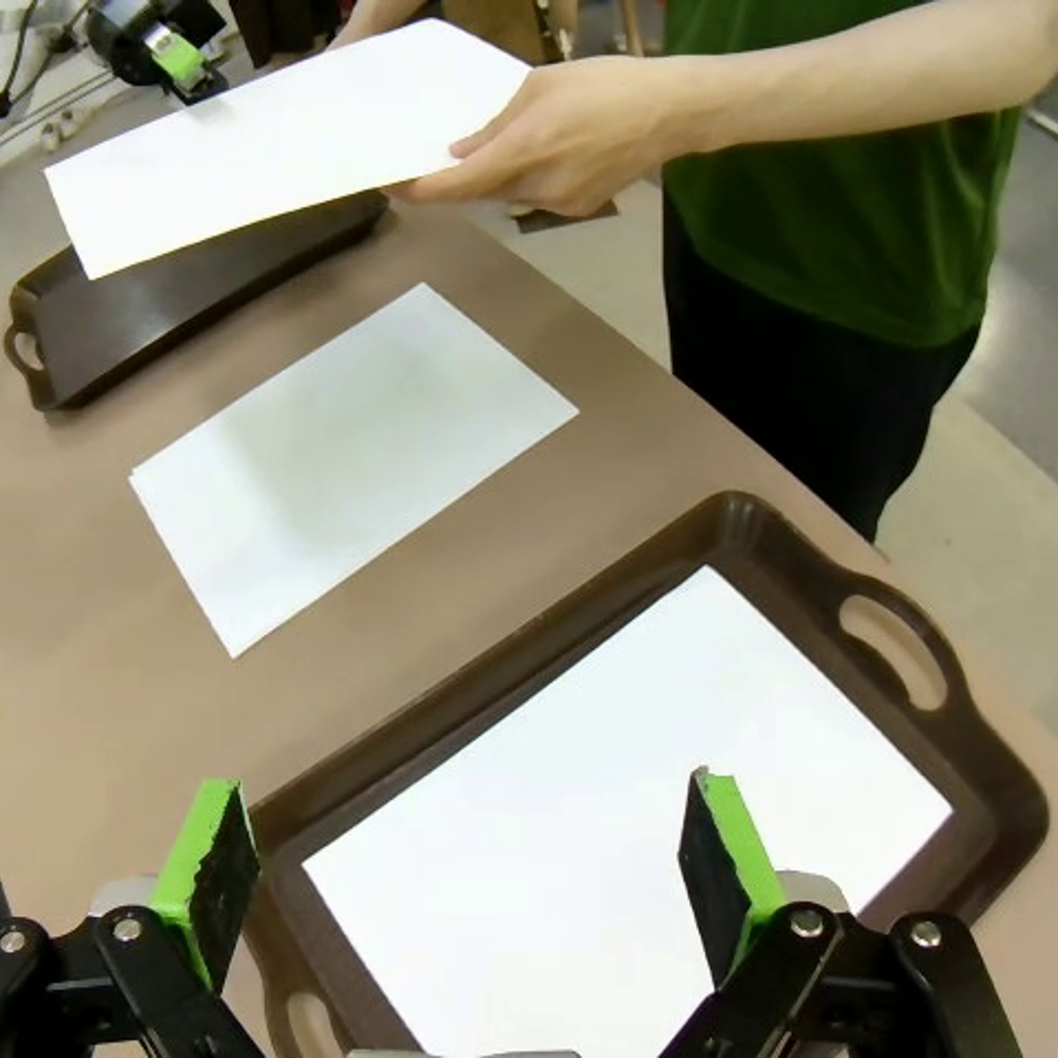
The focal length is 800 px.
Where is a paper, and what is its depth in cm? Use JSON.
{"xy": [358, 441], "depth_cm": 58.5}
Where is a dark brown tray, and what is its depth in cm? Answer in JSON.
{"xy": [735, 534], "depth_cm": 46.8}
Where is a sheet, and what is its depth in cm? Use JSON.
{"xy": [510, 902], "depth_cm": 38.8}
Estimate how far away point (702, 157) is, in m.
0.610
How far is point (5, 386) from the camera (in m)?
0.735
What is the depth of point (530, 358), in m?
0.599
